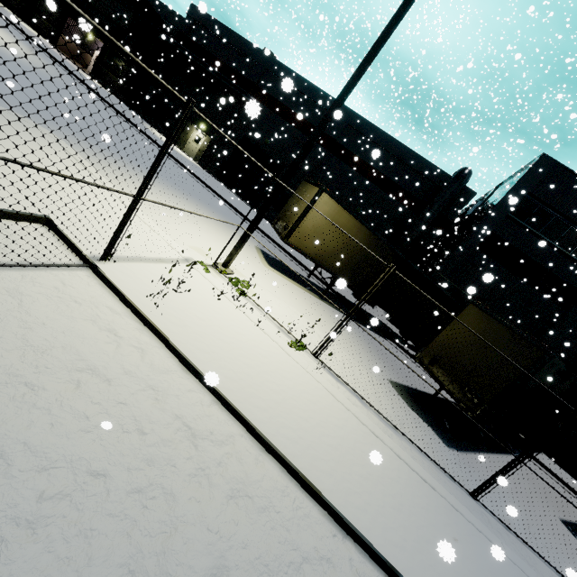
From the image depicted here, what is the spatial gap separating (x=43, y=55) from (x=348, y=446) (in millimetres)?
33469

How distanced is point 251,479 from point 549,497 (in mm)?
14936

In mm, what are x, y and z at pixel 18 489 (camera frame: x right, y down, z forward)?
(-1998, 1484, 2135)

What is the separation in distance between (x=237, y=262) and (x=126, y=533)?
8.76 meters

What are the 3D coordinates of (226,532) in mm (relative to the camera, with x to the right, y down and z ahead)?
(-600, 2369, 2803)

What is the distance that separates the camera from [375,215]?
75.6 ft

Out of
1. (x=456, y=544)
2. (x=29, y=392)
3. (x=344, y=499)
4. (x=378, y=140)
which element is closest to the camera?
(x=29, y=392)

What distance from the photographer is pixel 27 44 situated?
844 inches

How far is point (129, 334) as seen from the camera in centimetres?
409

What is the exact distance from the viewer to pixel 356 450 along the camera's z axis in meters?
5.08

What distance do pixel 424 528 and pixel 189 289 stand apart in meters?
5.61

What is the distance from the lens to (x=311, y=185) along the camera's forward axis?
41.5 feet

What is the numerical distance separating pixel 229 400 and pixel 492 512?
714 cm

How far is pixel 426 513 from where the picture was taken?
4891 mm

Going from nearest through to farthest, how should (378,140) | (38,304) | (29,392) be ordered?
1. (29,392)
2. (38,304)
3. (378,140)

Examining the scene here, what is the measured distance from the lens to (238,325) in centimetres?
606

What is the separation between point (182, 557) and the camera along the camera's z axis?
243 cm

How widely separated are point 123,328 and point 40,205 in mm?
2990

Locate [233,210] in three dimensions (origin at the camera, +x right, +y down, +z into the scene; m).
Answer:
(-3.65, -5.14, 19.02)

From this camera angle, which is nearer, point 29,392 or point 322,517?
point 29,392

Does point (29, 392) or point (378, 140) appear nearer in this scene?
point (29, 392)

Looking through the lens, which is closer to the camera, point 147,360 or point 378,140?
point 147,360

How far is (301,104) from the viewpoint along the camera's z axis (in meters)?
24.2
